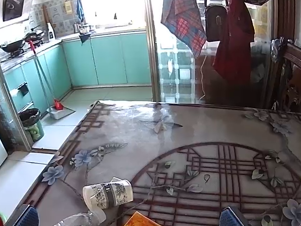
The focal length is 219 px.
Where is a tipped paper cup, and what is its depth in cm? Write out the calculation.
Position in the image: (108, 193)
Edges: (104, 182), (111, 208)
Size in the image = sqrt((111 - 104)^2 + (208 - 182)^2) = 27 px
Actual size ≈ 5.2 cm
Distance = focal length * actual size / size in the image = 219 * 5.2 / 27 = 42.2 cm
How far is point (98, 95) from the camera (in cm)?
274.9
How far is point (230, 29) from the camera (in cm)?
82.1
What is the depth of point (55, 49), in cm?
255.1
